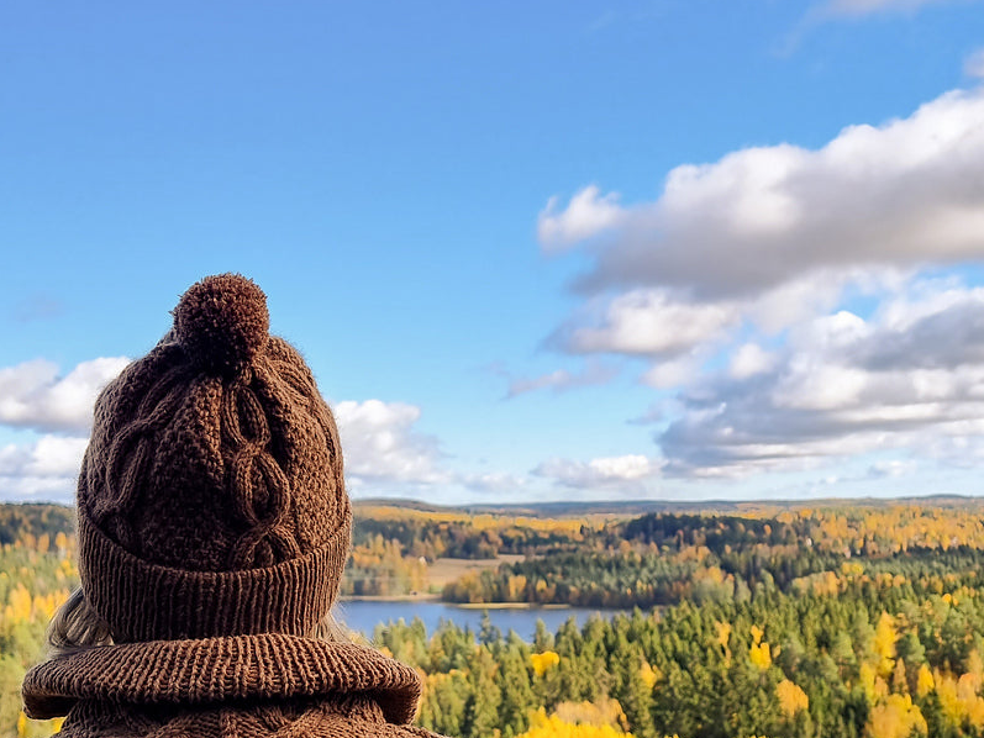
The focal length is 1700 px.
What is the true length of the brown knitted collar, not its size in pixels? 26.1 cm
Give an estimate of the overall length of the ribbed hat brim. 17.4 cm
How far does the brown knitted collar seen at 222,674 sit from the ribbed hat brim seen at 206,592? 6.8 cm
